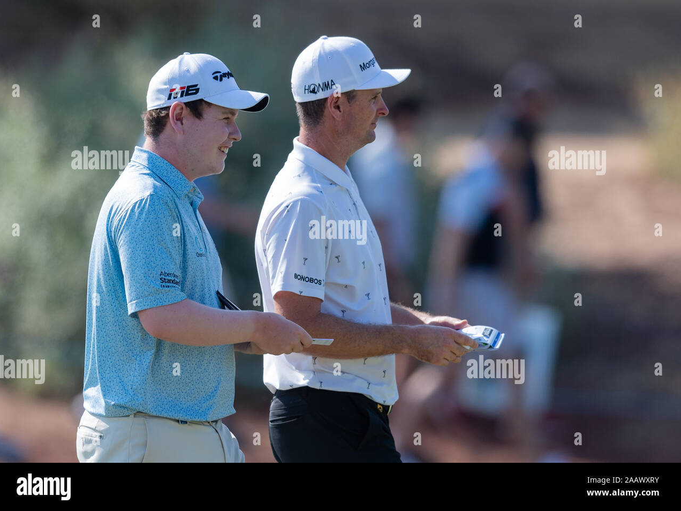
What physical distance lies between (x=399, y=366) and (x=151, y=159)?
6.97 meters

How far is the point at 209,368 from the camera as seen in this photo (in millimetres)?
5132

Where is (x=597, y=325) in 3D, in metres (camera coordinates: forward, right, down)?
(18.58, 2.90, 0.79)

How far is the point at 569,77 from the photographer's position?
32.1 m

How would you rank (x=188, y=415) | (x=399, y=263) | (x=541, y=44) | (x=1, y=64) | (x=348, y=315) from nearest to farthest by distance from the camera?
(x=188, y=415) < (x=348, y=315) < (x=399, y=263) < (x=1, y=64) < (x=541, y=44)

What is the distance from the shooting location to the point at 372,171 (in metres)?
11.6

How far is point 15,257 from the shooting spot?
1443cm

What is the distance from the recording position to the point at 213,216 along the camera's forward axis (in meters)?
11.4

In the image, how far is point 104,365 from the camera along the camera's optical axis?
4897 mm

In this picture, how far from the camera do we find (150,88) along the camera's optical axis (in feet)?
17.4

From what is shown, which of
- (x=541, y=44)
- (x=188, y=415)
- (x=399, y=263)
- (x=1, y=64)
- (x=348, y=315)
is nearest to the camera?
(x=188, y=415)

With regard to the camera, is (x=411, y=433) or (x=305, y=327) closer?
(x=305, y=327)

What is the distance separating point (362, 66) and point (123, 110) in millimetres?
8352

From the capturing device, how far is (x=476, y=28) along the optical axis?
35599 millimetres

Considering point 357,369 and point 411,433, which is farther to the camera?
point 411,433

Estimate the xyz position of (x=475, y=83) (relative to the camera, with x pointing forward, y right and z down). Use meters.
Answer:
(32.19, 2.64, -3.36)

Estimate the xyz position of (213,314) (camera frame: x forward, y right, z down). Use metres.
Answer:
(4.78, -0.37, 0.17)

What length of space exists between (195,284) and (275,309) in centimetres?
73

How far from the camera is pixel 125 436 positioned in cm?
482

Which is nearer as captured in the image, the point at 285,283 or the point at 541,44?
the point at 285,283

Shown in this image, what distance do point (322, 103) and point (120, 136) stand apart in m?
8.15

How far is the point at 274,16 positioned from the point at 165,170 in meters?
11.8

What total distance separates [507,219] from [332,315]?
5493mm
